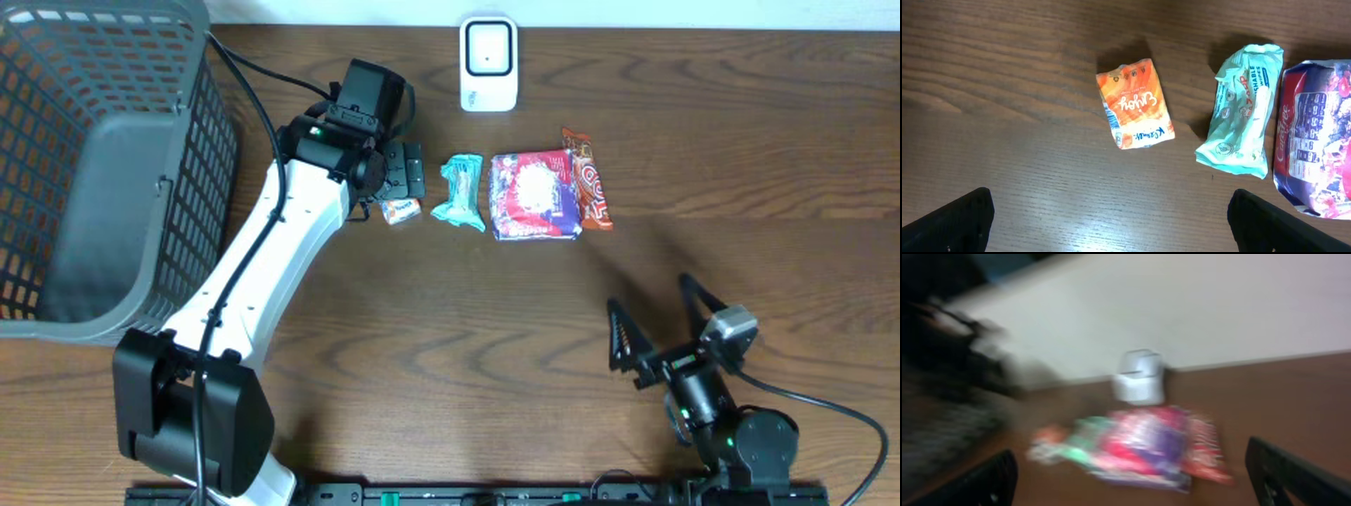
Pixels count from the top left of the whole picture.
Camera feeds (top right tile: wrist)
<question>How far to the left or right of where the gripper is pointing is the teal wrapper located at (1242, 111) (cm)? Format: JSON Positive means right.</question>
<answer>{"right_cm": 11.2}</answer>
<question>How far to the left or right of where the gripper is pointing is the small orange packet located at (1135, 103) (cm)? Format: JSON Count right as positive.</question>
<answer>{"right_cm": 2.2}</answer>
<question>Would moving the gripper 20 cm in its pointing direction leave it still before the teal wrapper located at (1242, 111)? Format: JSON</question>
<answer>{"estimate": false}</answer>
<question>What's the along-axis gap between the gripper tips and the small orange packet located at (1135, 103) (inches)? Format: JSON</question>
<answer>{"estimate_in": 4.7}</answer>
